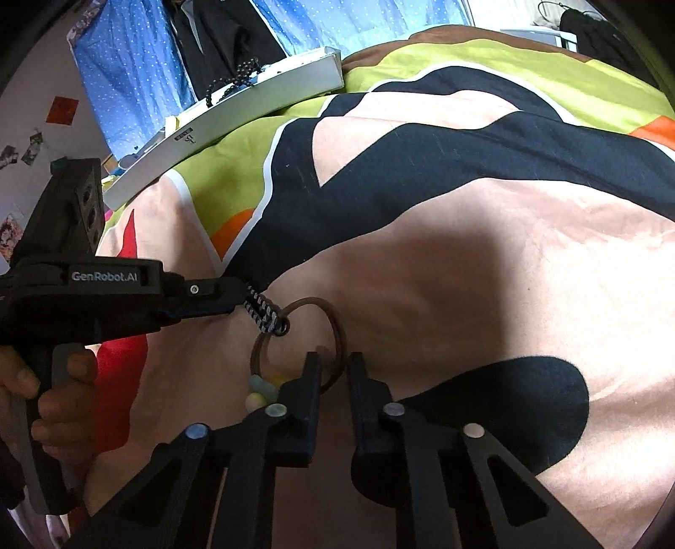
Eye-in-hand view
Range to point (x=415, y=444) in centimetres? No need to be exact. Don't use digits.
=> six centimetres
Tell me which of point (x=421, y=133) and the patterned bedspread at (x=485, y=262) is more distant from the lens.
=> point (x=421, y=133)
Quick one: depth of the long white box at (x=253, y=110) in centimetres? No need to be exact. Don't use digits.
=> nineteen centimetres
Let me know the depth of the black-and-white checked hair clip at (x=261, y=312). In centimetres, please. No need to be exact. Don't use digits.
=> fifteen centimetres
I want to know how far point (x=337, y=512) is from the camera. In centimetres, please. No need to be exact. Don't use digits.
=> eight centimetres
